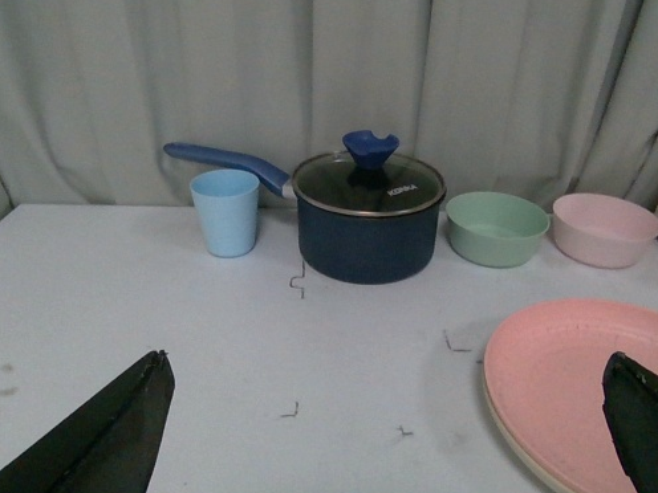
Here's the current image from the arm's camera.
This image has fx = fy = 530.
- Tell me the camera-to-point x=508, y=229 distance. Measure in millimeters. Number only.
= 660
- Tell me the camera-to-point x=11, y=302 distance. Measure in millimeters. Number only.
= 539
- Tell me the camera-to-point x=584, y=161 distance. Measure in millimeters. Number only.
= 670
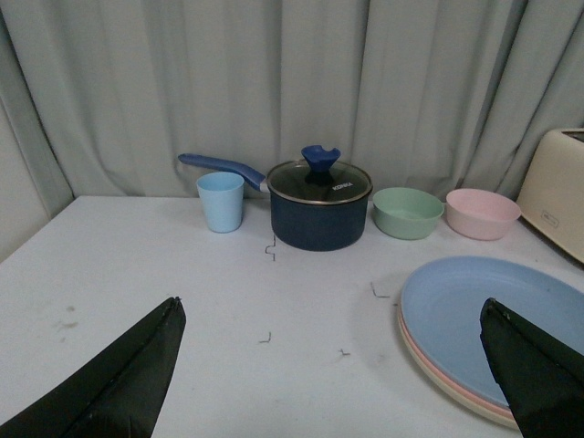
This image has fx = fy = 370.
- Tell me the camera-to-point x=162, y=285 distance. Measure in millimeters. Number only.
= 501
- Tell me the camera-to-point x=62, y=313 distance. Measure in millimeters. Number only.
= 453
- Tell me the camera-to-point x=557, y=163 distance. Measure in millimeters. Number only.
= 570
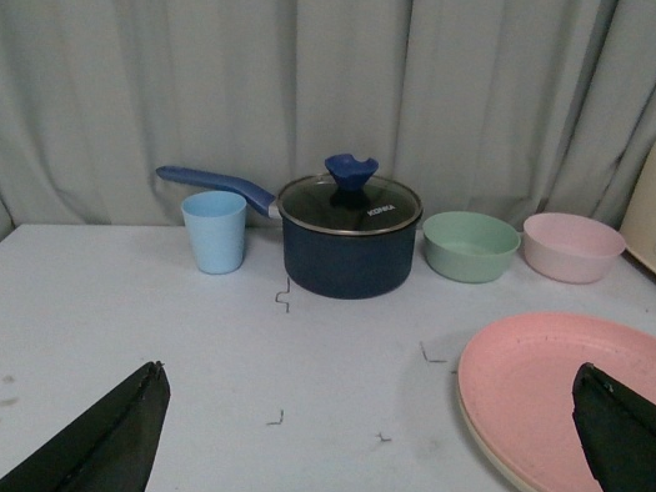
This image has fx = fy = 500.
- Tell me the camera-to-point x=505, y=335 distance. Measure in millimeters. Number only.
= 475
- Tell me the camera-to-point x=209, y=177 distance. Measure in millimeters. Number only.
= 631
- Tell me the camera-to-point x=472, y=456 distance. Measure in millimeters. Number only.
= 386
